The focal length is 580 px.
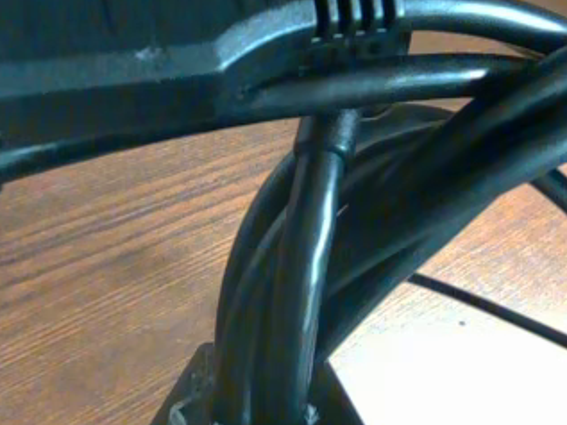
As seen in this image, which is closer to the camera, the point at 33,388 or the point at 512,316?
the point at 33,388

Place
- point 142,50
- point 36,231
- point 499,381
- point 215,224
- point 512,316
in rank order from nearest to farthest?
1. point 142,50
2. point 36,231
3. point 215,224
4. point 499,381
5. point 512,316

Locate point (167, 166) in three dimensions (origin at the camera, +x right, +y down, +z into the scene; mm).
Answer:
(-71, -28, 352)

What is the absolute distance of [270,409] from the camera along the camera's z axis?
0.077 m

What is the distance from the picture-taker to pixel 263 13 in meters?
0.070

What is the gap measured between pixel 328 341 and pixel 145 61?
1.99 inches

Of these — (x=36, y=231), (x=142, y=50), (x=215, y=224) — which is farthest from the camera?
(x=215, y=224)

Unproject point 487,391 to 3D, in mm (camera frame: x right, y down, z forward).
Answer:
(128, 112, 376)

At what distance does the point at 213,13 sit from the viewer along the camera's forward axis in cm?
6.8

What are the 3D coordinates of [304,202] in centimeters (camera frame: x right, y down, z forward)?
(0.3, -0.1, 8.0)

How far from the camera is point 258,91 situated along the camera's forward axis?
0.074 meters

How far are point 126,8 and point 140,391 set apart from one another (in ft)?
0.862

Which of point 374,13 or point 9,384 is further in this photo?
point 9,384

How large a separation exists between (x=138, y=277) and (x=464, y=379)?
21.1cm

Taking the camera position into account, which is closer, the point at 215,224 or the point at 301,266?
the point at 301,266

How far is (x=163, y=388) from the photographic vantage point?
302 millimetres

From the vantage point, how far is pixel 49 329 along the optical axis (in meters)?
0.292

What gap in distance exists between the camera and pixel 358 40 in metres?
0.078

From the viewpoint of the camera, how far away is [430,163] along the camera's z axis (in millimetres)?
86

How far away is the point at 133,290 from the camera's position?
1.035ft

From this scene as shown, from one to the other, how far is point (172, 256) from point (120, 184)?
2.05 inches

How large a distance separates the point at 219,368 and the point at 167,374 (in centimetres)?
23.6

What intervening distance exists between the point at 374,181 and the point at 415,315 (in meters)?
0.306
